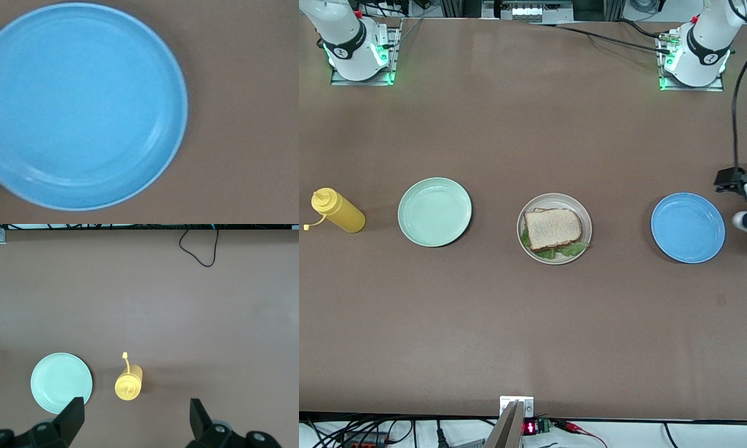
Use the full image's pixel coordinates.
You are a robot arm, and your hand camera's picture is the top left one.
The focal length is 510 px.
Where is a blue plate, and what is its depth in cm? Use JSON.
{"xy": [77, 105], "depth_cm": 47.4}
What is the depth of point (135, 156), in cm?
49.4
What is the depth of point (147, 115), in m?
0.48
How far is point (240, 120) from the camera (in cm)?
50.3
